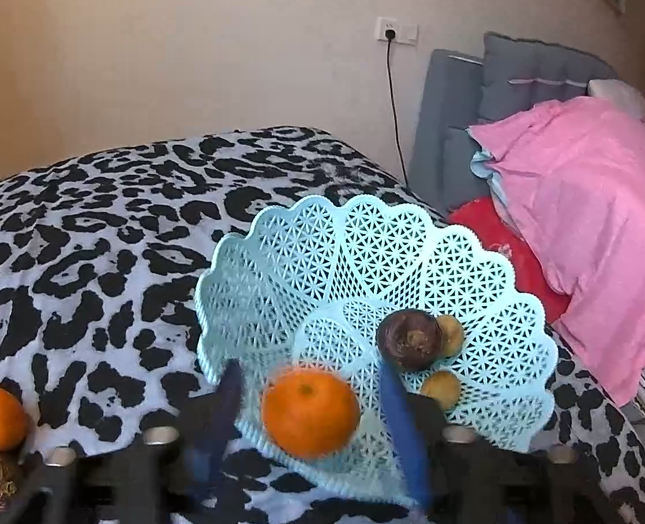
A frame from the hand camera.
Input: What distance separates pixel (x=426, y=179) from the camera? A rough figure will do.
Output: Maybe 1.36 metres.
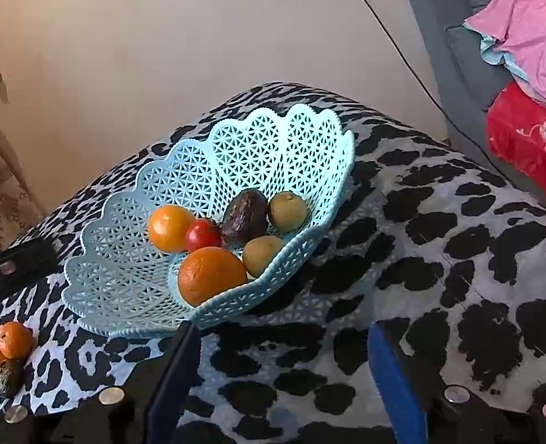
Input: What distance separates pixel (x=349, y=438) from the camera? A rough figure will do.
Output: Maybe 0.12 metres.
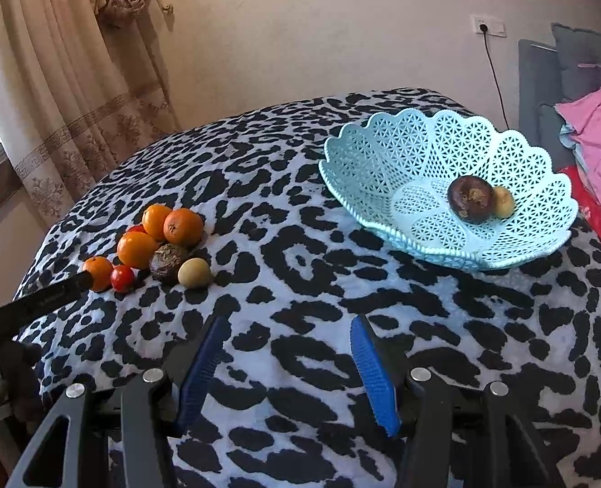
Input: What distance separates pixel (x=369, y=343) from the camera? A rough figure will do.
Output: Maybe 0.10 metres.
